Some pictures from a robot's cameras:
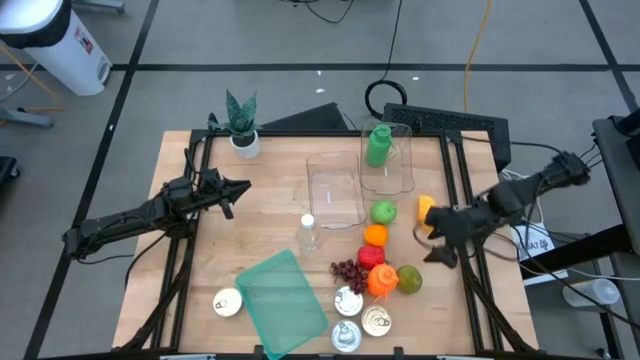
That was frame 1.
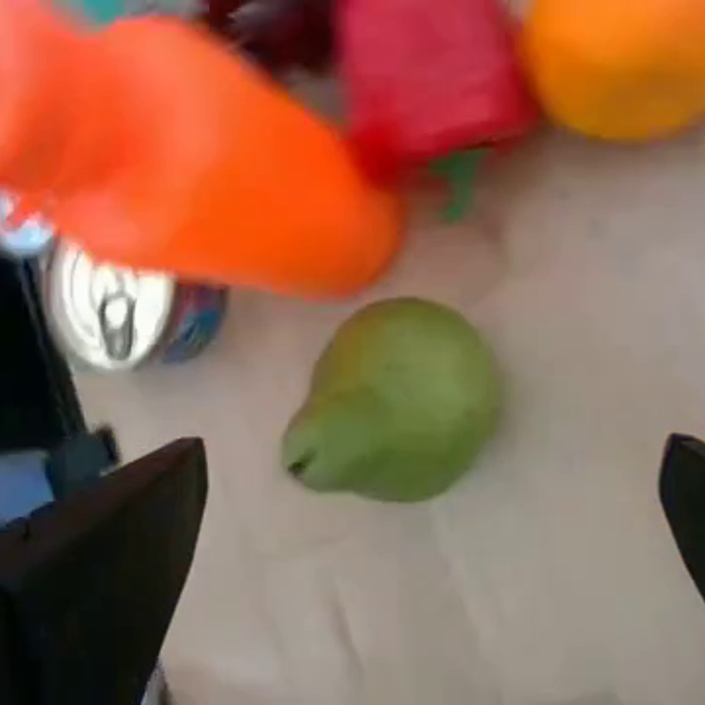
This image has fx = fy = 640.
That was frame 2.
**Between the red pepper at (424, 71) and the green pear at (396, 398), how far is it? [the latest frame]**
Just about 10.4 cm.

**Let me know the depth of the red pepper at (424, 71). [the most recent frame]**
The red pepper at (424, 71) sits about 20.2 cm away.

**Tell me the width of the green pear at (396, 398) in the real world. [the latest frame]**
6.7 cm

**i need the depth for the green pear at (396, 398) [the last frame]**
Depth: 20.8 cm.

